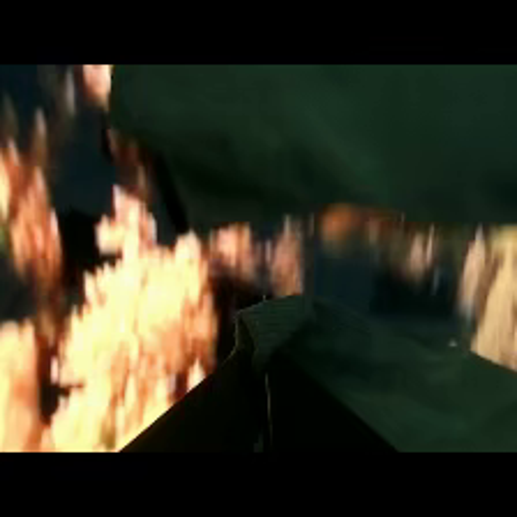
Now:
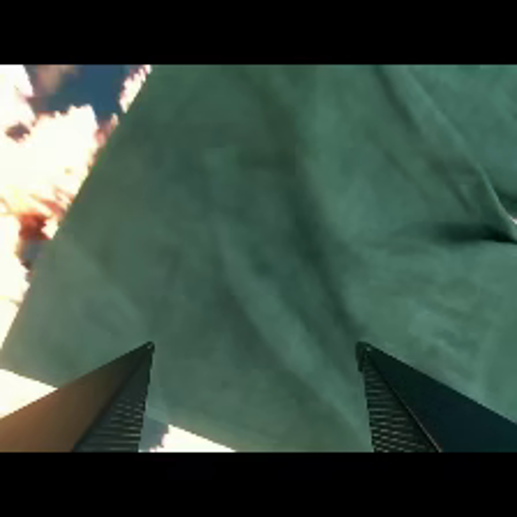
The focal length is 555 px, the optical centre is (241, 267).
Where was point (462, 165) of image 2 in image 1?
out of view
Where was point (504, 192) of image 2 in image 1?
out of view
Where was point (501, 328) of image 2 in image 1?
out of view
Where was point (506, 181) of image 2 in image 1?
out of view
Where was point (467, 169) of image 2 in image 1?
out of view
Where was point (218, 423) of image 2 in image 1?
out of view
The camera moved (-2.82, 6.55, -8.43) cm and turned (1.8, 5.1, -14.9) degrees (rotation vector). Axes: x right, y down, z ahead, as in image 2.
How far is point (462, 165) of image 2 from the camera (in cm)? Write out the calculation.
In image 1: out of view, so can't triangulate
Depth ~ 33.4 cm
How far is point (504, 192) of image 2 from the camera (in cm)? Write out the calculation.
In image 1: out of view, so can't triangulate
Depth ~ 34.8 cm
